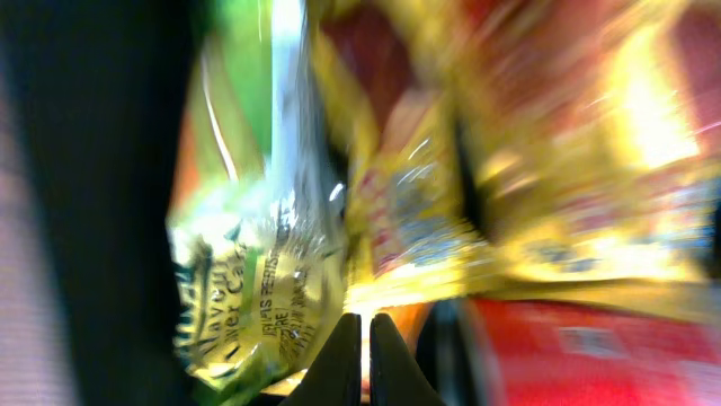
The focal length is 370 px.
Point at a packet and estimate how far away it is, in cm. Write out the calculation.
Pixel: (259, 243)
Endpoints: (177, 206), (338, 196)
Apparent size = √((338 - 177)² + (206 - 196)²) = 161 px
Physical size ≈ 4.1 cm
Distance from the camera = focal length × physical size / apparent size = 370 × 4.1 / 161 = 9.4 cm
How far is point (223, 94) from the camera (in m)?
0.09
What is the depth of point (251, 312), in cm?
10.4
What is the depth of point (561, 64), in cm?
9.9
